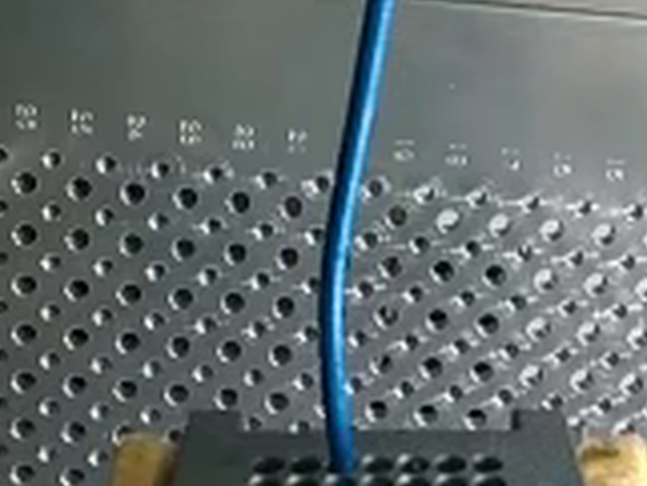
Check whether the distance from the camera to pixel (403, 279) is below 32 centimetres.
Nope.

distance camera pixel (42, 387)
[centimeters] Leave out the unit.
46.3

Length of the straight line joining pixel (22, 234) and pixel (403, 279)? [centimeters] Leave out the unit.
14.1

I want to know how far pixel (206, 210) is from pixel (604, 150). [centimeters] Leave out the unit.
14.4

